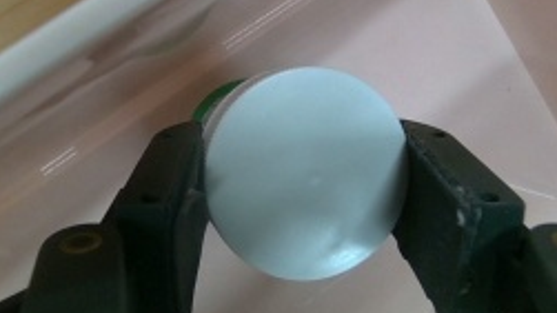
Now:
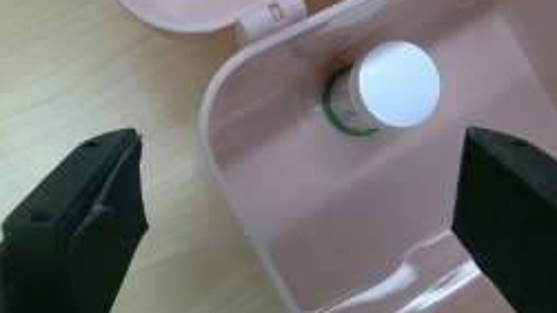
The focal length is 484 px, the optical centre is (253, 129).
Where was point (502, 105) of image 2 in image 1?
[467, 108]
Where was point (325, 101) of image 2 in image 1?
hidden
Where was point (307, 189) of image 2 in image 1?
hidden
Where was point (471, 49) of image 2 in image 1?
[417, 25]
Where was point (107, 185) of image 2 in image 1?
on the gripper
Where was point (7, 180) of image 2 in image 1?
out of view
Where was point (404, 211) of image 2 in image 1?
[320, 293]
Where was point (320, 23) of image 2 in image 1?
moved
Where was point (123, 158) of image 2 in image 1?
on the gripper
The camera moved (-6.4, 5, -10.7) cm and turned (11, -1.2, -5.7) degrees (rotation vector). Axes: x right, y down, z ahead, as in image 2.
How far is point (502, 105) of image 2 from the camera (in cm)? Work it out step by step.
In image 1: (467, 108)
Lens distortion: small
With the camera's turn undone = (467, 108) rotated by (-11, 1.2, 5.7) degrees = (479, 224)
Parallax in y = 224 - 105 = 119 px
Pixels from centre = 224 - 129 = 95 px
Depth = (focal length × move down - pixels from centre × move ahead) / parallax = (484 × 5 - 95 × (-10.7)) / 119 = (2420 - (-1016.5)) / 119 = 3436.5 / 119 = 28.9 cm
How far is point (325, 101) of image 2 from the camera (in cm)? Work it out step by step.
In image 1: hidden, so can't triangulate
Depth by eye ≈ 26.8 cm
